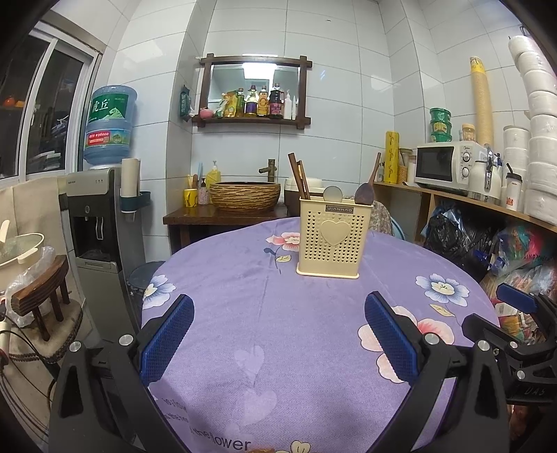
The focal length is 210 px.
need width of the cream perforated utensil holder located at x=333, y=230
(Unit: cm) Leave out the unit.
13.0
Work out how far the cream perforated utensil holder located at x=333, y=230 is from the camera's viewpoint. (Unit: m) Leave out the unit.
0.397
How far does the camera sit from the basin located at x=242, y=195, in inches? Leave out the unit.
38.3
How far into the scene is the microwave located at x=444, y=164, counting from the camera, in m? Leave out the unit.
0.818
